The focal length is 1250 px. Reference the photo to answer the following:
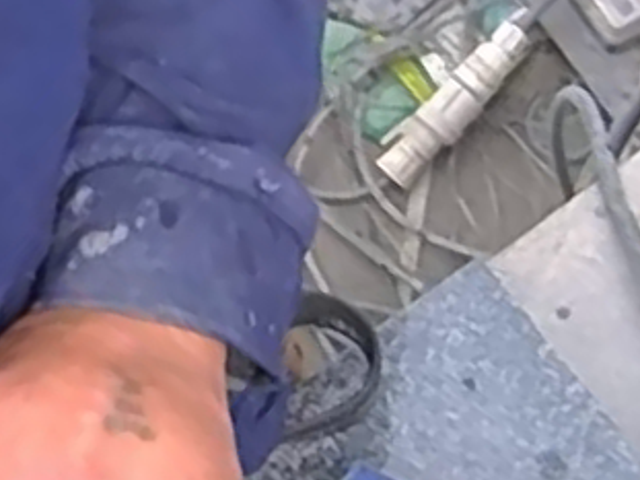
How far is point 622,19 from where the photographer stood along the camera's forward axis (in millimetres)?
1313

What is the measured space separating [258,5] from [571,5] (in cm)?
106.1

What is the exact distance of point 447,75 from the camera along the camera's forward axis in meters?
1.37

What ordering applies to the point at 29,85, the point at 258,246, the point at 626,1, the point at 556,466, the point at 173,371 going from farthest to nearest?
the point at 626,1
the point at 556,466
the point at 258,246
the point at 173,371
the point at 29,85

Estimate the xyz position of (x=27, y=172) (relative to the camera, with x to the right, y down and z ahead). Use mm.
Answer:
(-61, -14, 272)

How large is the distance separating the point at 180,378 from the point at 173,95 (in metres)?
0.07

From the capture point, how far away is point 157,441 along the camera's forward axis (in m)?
0.28

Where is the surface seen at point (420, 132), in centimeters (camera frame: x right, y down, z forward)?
(10.8, -11.4, 132.8)

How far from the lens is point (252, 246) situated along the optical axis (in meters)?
0.34

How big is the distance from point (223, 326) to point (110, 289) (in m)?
0.03

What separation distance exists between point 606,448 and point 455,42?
93.7 centimetres

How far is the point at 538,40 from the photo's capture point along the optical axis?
1.39 metres

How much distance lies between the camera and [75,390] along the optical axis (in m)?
0.28

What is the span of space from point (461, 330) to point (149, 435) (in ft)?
0.88

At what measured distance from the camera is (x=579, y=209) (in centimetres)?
58.1

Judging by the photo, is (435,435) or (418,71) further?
(418,71)

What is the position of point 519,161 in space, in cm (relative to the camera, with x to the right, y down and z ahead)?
(21.7, -8.6, 134.8)

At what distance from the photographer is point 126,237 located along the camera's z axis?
1.036ft

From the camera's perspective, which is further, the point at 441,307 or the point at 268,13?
the point at 441,307

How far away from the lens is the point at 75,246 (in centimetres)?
31.7

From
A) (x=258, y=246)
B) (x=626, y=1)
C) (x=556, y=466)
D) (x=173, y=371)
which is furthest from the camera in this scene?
(x=626, y=1)

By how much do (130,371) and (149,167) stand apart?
57 mm

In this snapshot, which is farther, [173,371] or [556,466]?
[556,466]
